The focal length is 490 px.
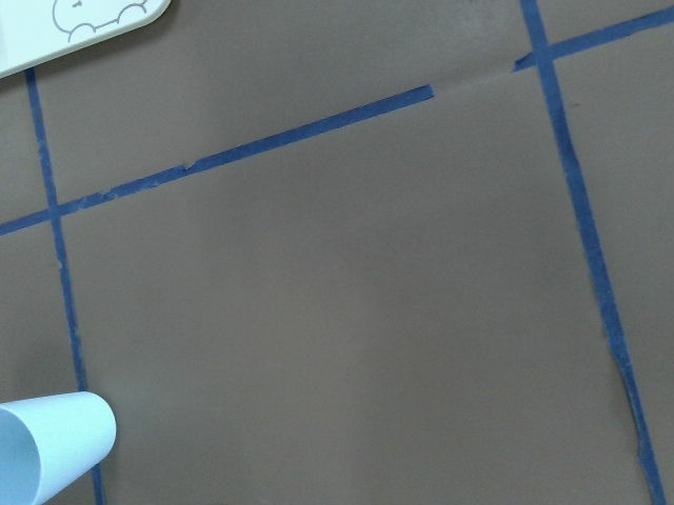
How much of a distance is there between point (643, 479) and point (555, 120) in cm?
22.9

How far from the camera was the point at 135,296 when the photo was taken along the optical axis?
387 mm

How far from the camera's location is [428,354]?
32.9cm

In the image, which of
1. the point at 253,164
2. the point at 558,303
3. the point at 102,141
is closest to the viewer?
the point at 558,303

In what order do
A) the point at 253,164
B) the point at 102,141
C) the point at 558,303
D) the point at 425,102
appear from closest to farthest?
the point at 558,303, the point at 425,102, the point at 253,164, the point at 102,141

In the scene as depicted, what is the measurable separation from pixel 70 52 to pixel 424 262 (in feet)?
1.119

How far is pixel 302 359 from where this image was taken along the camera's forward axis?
1.151ft

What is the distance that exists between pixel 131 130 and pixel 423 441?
1.065 ft

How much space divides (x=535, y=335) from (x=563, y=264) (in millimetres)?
48

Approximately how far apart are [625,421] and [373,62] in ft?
0.938

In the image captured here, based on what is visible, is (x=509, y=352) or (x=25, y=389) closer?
(x=509, y=352)

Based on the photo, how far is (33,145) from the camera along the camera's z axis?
417 mm

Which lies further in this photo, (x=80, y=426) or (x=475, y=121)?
(x=80, y=426)

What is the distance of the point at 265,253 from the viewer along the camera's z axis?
14.18 inches

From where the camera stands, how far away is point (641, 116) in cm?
30.0

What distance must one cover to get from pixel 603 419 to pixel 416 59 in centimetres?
26.4

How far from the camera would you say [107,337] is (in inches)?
15.43

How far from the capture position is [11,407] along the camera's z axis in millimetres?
315

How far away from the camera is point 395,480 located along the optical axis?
1.089 ft

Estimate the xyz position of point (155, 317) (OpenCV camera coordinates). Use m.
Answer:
(-0.143, 0.052, 0.382)

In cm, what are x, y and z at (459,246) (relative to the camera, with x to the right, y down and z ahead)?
(8.1, -0.3, 32.6)

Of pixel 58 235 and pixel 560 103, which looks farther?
pixel 58 235

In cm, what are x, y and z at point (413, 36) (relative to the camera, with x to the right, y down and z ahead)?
(5.2, -14.9, 33.7)
